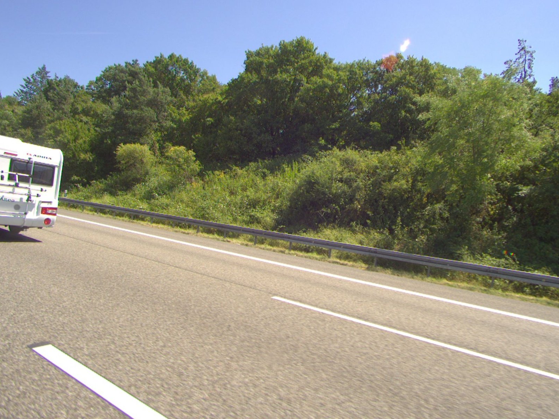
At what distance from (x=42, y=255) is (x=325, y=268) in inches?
301

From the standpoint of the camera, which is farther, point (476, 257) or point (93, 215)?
point (93, 215)

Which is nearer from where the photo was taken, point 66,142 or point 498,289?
point 498,289

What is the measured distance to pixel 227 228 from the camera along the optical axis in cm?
1723

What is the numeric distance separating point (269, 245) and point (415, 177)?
336 inches

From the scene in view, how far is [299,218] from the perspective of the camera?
19706 millimetres

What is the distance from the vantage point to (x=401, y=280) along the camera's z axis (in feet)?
35.3

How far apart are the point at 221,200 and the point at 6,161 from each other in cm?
1531

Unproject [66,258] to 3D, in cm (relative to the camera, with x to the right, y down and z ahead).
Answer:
(-462, 104, 777)

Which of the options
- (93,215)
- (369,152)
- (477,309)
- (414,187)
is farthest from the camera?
(93,215)

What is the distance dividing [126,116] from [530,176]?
3467 cm

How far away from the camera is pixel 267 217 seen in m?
20.3

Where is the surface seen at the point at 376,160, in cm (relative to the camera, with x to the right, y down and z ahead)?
(537, -259, 1885)

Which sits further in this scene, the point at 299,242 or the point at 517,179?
the point at 517,179

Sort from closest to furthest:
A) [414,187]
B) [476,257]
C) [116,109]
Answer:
[476,257]
[414,187]
[116,109]

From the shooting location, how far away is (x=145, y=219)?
77.1 feet

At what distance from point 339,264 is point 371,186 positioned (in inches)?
281

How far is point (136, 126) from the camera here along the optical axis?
35.2m

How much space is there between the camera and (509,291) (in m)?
11.7

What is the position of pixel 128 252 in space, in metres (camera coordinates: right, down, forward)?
(-4.13, 1.15, 9.73)

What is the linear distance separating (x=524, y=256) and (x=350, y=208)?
816cm

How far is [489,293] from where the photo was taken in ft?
33.6

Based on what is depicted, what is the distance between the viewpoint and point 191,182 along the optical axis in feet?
93.0
